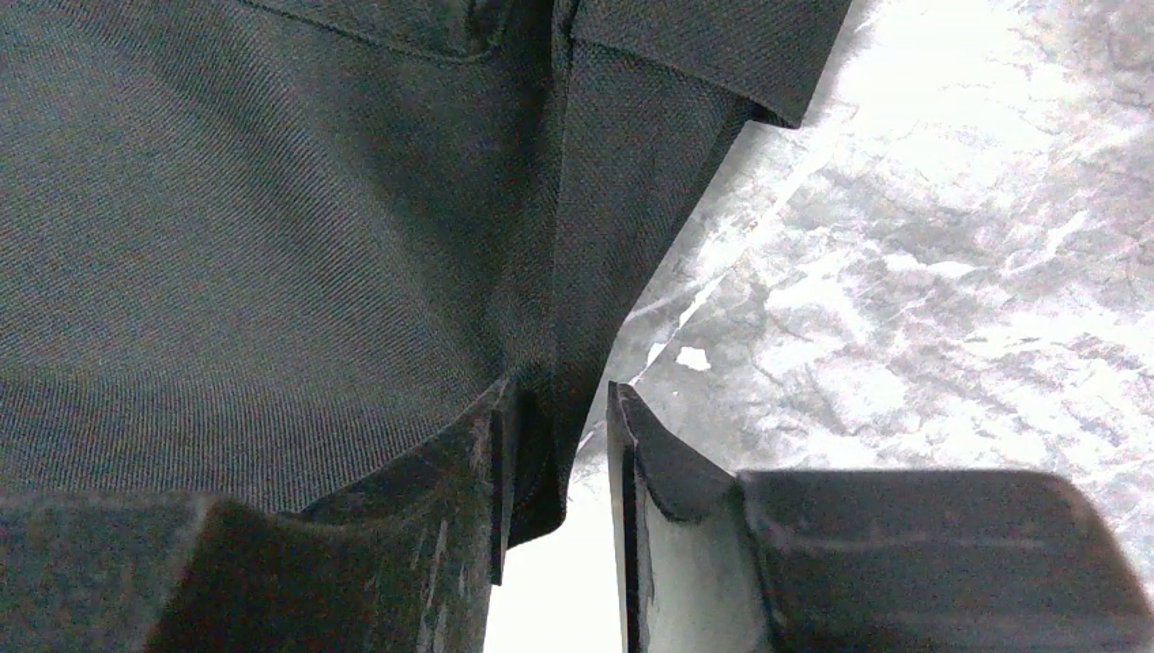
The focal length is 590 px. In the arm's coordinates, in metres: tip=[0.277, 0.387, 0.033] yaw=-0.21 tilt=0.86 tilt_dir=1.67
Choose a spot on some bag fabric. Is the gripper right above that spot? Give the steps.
Bag fabric: pixel (350, 196)
Going straight down, the gripper lands at: (565, 397)
Gap right in the picture ≈ -0.048 m
Gap up in the picture ≈ 0.049 m
Picture right, in the arm's axes = (cos(yaw), sin(yaw)) = (cos(-0.21), sin(-0.21)) = (0.978, -0.208)
Picture up, in the arm's axes = (-sin(yaw), cos(yaw)) = (0.208, 0.978)
Move = gap right × picture right + gap up × picture up = -0.048 × (0.978, -0.208) + 0.049 × (0.208, 0.978) = (-0.037, 0.058) m
New position = tip + move = (0.277, 0.387) + (-0.037, 0.058) = (0.240, 0.445) m
Distance to move = √((-0.037)² + 0.058²) = 0.069 m
Lined up (within 0.02 m)? 0.069 ≥ 0.02, so no
